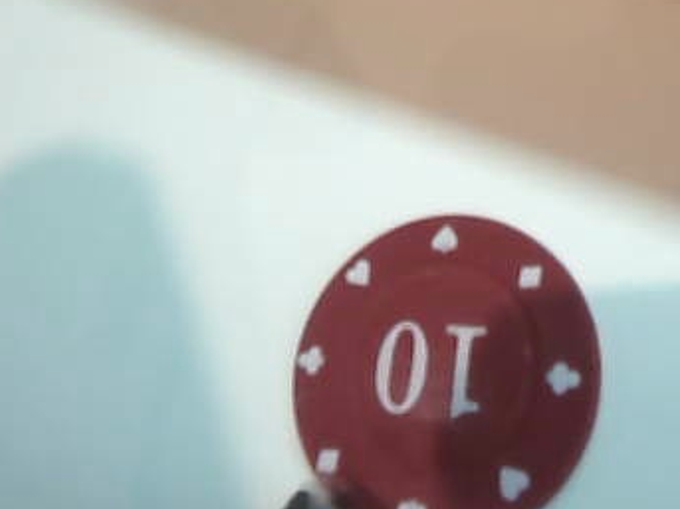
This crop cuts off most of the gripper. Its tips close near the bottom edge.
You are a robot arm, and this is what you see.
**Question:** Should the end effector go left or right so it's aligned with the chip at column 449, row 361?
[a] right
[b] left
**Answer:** a

